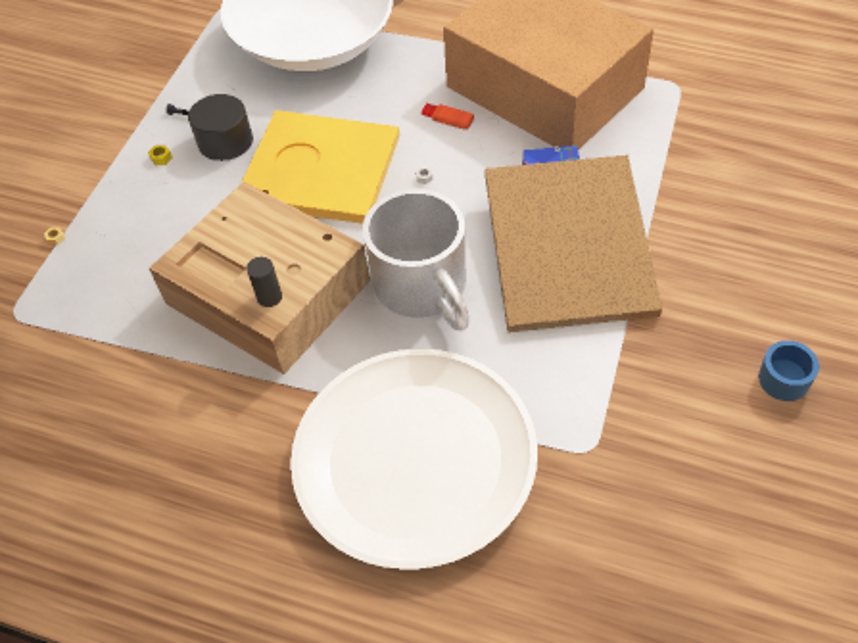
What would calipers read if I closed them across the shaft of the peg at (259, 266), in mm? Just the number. 18
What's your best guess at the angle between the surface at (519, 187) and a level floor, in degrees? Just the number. 10
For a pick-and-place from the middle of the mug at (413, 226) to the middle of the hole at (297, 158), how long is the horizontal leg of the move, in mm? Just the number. 162
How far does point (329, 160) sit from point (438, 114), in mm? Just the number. 107
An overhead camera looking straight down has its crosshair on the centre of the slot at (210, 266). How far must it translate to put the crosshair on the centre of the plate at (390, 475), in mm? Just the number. 205
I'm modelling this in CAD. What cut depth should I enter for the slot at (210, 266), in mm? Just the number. 6
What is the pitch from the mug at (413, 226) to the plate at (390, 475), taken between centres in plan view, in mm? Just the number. 157
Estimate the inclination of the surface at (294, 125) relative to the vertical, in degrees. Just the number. 90
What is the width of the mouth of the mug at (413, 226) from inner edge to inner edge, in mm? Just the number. 65
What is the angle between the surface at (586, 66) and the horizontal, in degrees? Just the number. 0
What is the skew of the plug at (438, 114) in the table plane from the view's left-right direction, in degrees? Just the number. 25
